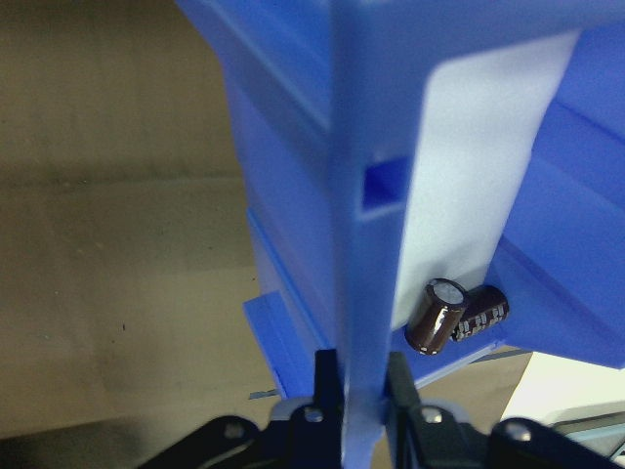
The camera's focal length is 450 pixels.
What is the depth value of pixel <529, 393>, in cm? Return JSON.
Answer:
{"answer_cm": 58.5}
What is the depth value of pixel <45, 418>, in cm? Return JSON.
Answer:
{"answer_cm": 39.1}
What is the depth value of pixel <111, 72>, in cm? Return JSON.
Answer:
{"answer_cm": 26.3}
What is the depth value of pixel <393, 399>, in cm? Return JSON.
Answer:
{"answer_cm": 12.8}
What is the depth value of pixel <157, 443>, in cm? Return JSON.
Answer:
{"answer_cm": 44.7}
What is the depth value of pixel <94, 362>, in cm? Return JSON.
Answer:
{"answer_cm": 37.2}
